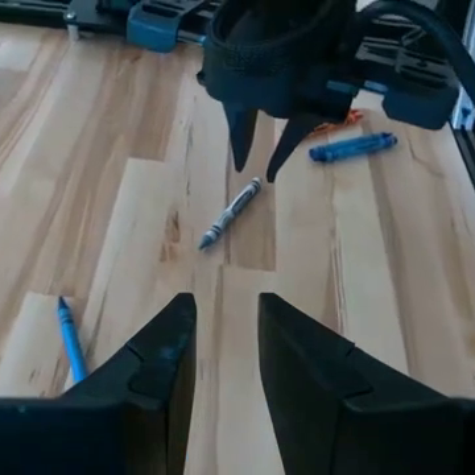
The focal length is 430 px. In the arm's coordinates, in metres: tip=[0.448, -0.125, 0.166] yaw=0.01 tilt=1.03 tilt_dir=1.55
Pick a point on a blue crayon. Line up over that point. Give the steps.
Blue crayon: at (71, 338)
Going straight down, the gripper lands at: (193, 465)
Offset right in the picture ~ -0.080 m
Offset up in the picture ~ 0.072 m
Picture right, in the arm's axes = (cos(yaw), sin(yaw)) = (cos(0.01), sin(0.01)) = (1.000, 0.010)
Picture up, in the arm's axes = (-sin(yaw), cos(yaw)) = (-0.010, 1.000)
Move = offset right * picture right + offset up * picture up = -0.080 * (1.000, 0.010) + 0.072 * (-0.010, 1.000) = (-0.081, 0.071) m
New position = tip + move = (0.448, -0.125) + (-0.081, 0.071) = (0.367, -0.054) m
Length of the move = sqrt((-0.081)**2 + 0.071**2) = 0.108 m
Lined up before the move (within 0.02 m)? 0.108 >= 0.02, so no
